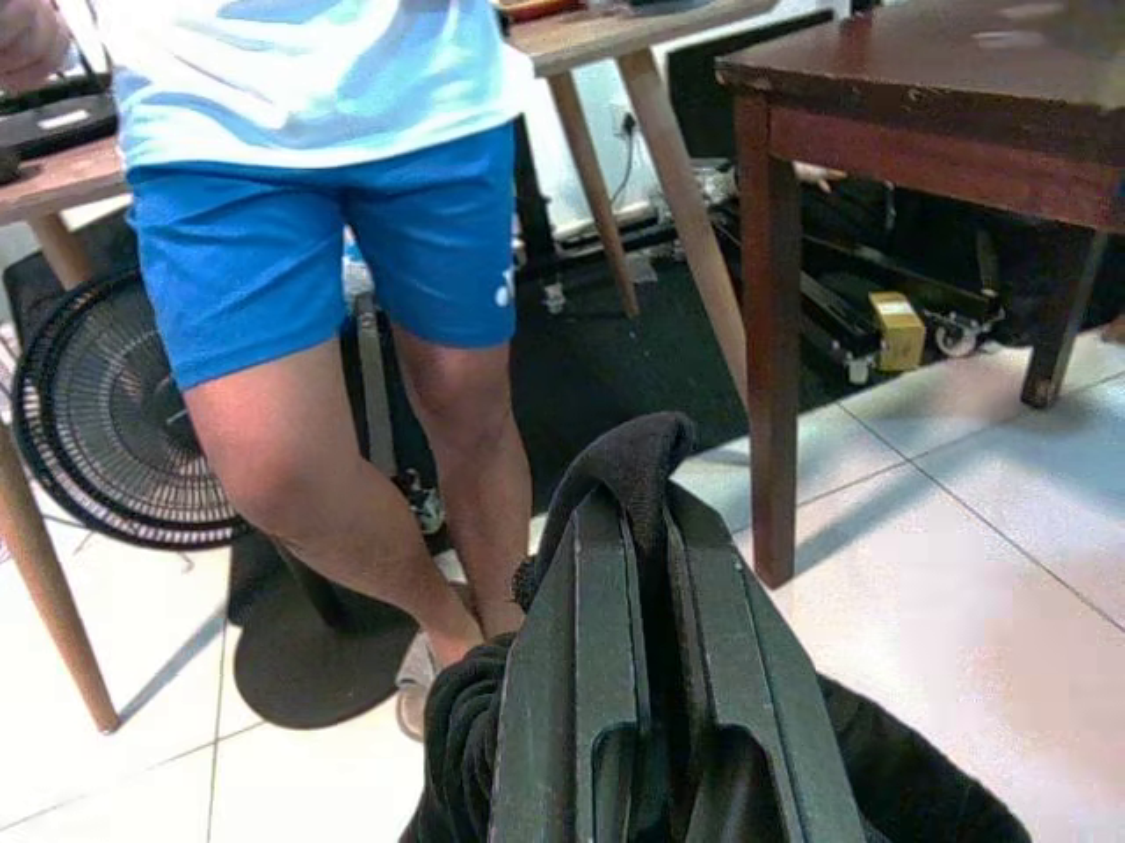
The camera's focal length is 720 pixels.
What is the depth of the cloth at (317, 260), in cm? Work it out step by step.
Actual size ≈ 29.2 cm
Edges: (144, 280), (508, 238)
Apparent size = sqrt((508 - 144)^2 + (280 - 238)^2) = 366 px
Depth = focal length * actual size / apparent size = 720 * 29.2 / 366 = 57.4 cm
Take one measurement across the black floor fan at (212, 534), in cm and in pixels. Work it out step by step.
Actual size ≈ 58.4 cm
Edges: (46, 324), (354, 714)
Apparent size = sqrt((354 - 46)^2 + (714 - 324)^2) = 497 px
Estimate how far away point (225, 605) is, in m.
1.130
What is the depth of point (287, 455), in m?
0.553
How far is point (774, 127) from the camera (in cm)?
60.5
